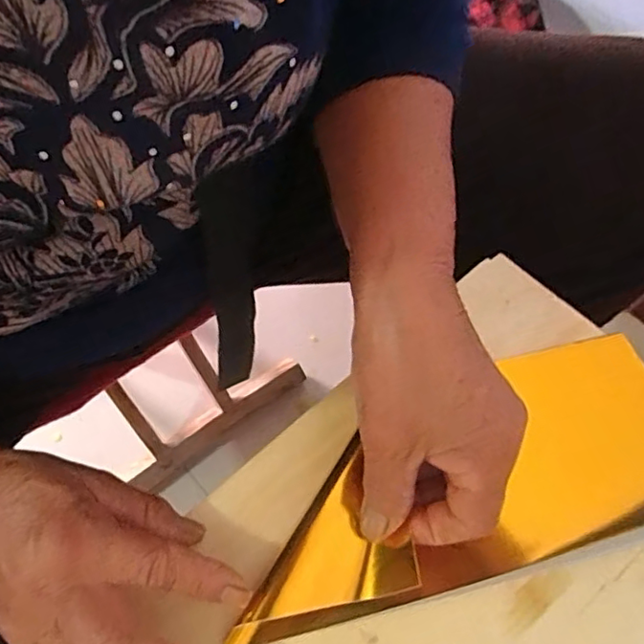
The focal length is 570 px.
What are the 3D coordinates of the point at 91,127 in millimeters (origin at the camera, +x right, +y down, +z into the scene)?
(-77, -63, 189)

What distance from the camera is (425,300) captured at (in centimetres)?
23.8

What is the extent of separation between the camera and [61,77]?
0.581 feet

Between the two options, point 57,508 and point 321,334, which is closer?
point 57,508

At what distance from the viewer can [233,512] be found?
280 millimetres

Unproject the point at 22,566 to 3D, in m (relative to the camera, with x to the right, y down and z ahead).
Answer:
(-0.124, 0.101, 0.218)

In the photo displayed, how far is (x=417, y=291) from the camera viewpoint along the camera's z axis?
23.8cm

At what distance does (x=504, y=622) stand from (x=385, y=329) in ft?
0.499

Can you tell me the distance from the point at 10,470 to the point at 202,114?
0.570ft

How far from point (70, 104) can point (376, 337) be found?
0.455ft

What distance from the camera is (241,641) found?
24.2cm

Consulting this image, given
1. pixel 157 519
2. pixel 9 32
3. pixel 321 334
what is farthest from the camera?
pixel 321 334

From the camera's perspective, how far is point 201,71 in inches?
7.47

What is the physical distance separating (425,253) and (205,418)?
52.9 centimetres

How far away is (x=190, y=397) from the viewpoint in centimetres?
76.1

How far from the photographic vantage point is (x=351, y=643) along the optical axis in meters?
0.254

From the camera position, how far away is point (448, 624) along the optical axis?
0.262 meters

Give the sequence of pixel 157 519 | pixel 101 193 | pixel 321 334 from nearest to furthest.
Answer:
pixel 101 193
pixel 157 519
pixel 321 334

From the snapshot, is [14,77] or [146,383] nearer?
[14,77]

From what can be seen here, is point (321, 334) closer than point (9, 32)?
No

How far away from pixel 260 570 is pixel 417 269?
158 millimetres

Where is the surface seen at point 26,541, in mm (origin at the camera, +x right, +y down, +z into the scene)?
(-124, 91, 220)

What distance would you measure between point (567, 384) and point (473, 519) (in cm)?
11.8
